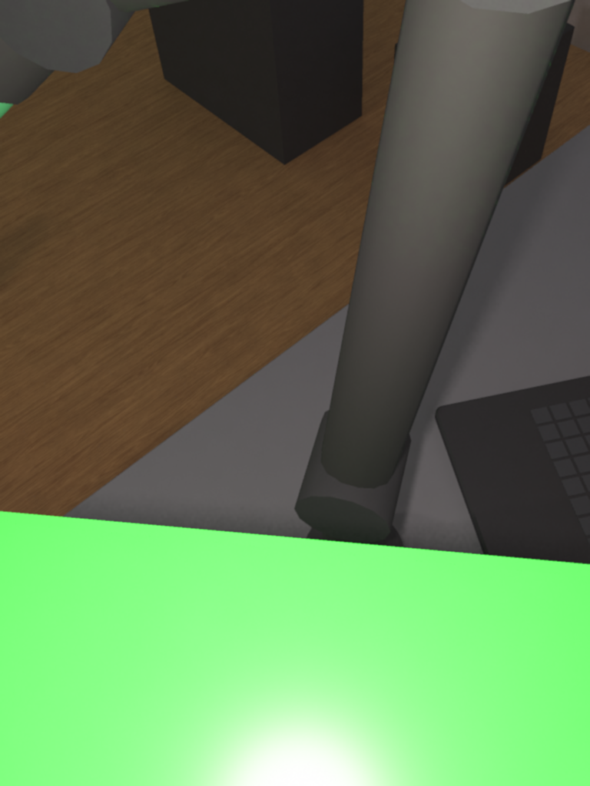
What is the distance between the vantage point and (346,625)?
0.235m

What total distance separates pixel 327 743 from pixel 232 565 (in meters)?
0.061

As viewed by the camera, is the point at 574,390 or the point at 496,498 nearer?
the point at 496,498

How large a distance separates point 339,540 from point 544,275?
432 millimetres

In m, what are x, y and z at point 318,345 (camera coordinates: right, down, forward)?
(0.024, -0.049, 0.800)

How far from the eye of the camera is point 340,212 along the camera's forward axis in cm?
210.8

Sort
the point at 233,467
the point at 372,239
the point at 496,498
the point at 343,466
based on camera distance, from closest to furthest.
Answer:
the point at 372,239
the point at 343,466
the point at 496,498
the point at 233,467

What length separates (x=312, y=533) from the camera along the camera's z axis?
64.8cm

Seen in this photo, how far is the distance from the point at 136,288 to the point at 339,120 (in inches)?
31.75

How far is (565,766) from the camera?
211mm

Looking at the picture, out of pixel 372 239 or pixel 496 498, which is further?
pixel 496 498

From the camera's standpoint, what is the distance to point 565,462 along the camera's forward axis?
69.5cm

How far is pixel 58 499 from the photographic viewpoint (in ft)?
5.489

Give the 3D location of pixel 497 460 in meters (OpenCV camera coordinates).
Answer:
(0.185, 0.061, 0.701)

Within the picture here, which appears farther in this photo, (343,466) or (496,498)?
(496,498)

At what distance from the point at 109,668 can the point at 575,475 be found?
549mm

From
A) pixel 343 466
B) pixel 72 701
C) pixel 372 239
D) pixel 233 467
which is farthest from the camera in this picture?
pixel 233 467

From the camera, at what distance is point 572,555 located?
647mm

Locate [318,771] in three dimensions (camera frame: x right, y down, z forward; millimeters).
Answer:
(7, 105, 214)

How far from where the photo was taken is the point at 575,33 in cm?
242.9

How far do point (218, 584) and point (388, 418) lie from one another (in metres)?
0.184

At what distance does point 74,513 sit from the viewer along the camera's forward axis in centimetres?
71.1
